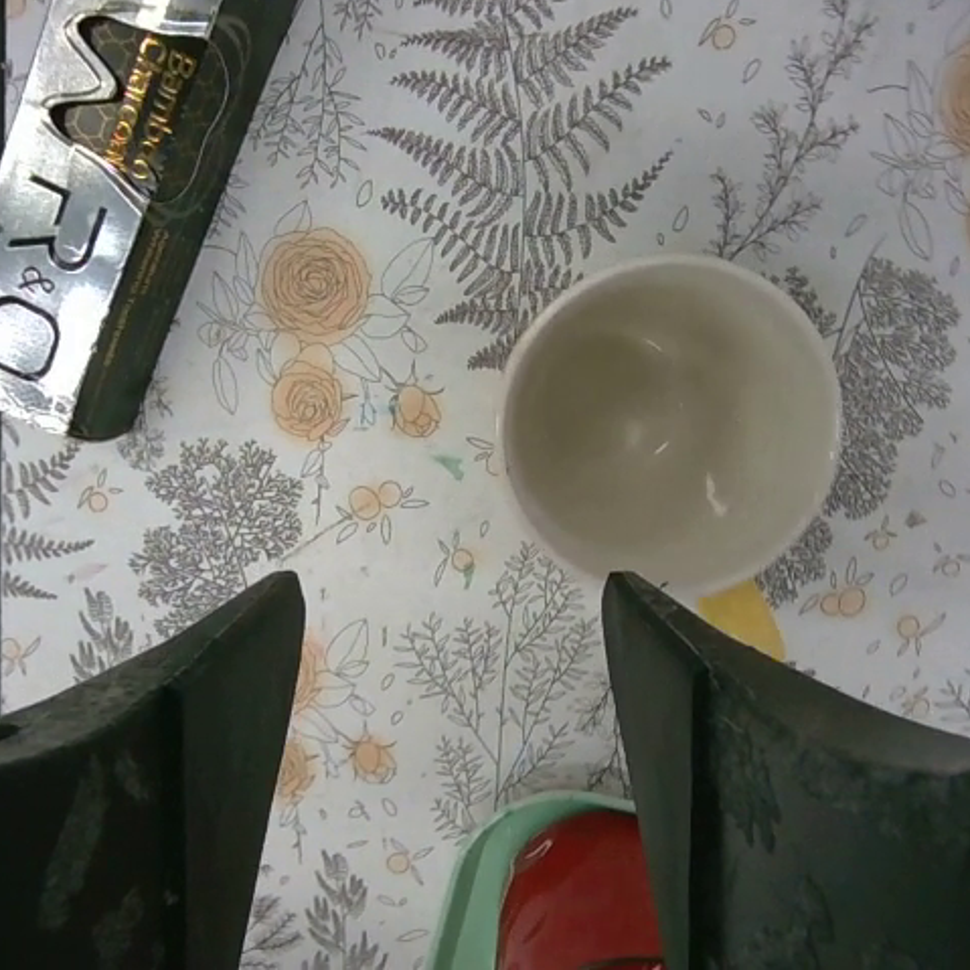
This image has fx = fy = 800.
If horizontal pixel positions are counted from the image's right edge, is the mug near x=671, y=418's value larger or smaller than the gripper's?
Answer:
Smaller.
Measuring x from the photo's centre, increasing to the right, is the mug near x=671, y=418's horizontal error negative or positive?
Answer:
Positive.
